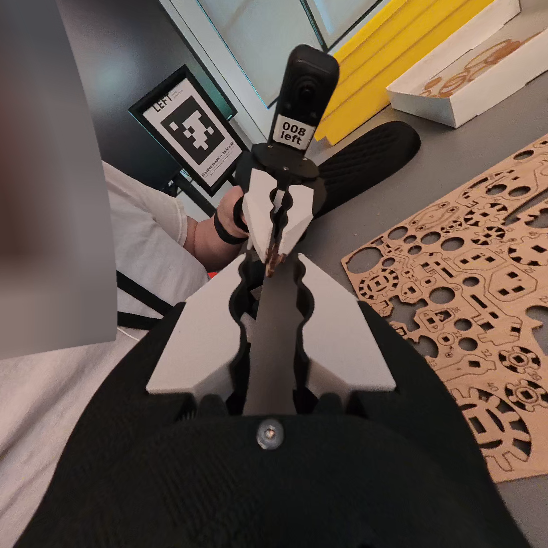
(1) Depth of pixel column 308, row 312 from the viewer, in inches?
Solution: 3.7 inches.
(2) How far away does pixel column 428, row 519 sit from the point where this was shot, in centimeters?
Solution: 3.9 centimeters.
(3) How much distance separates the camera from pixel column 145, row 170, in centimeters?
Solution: 146.0 centimeters.
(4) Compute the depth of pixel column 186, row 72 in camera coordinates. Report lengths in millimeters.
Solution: 709 millimeters.
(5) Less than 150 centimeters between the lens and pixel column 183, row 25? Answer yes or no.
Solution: No.
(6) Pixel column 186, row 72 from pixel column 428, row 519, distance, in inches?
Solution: 38.8 inches.
